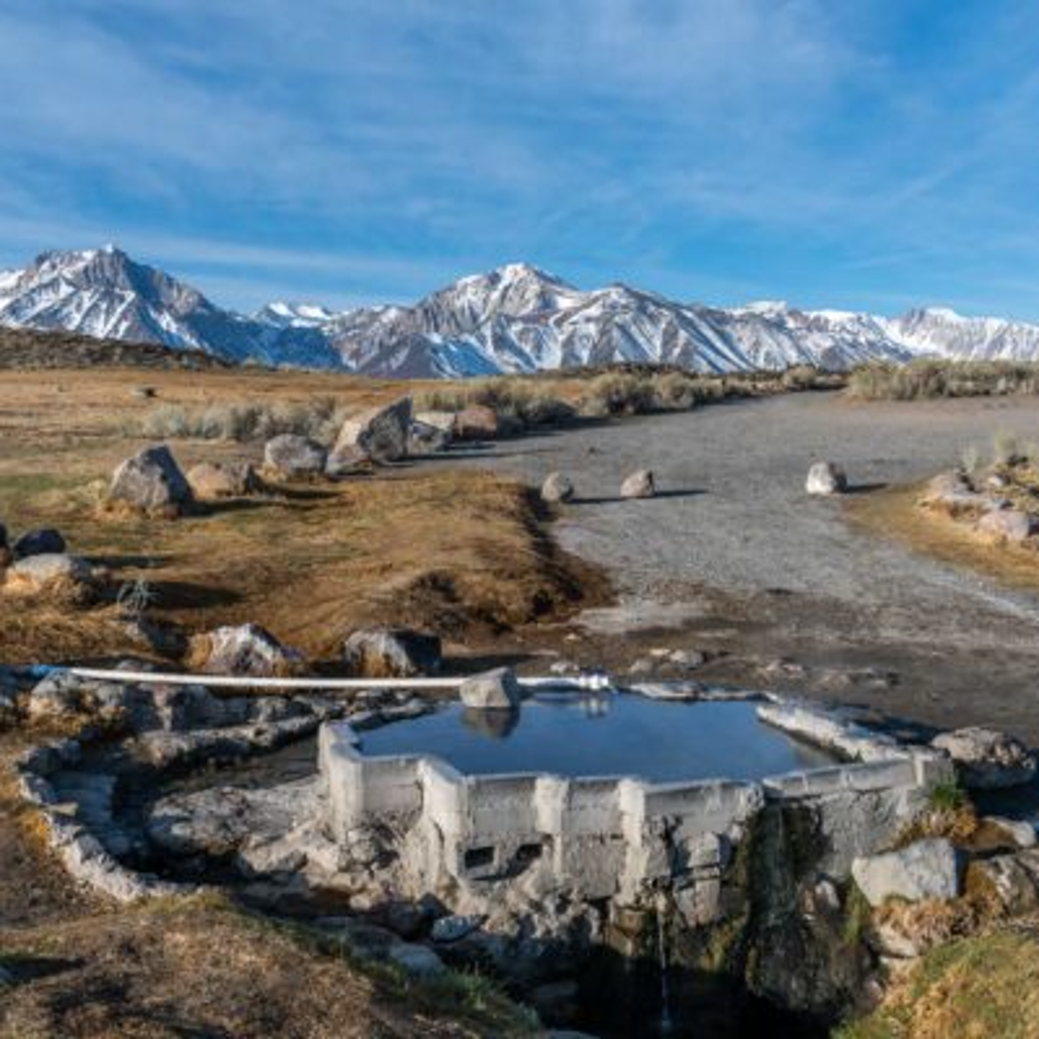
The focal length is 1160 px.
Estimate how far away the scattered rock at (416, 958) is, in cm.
710.9
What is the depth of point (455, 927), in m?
7.949
